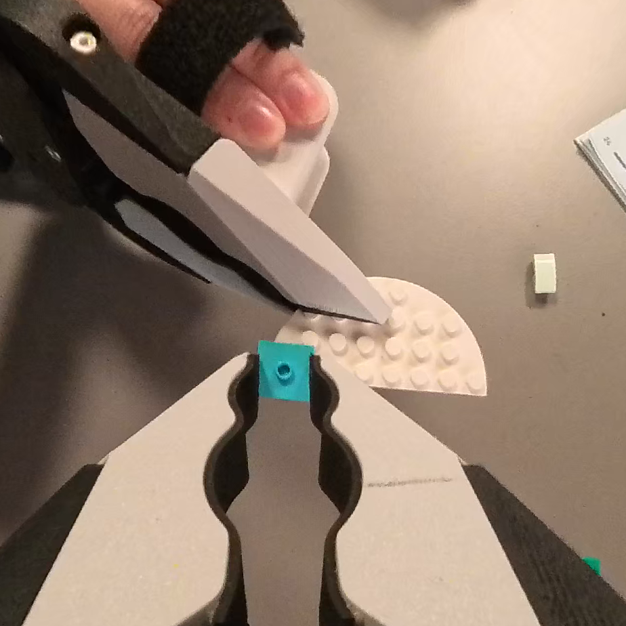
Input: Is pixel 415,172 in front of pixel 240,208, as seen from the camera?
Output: No.
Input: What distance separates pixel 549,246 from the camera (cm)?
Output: 24.9 cm.
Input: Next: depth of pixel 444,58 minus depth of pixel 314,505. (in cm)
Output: 6.6 cm.
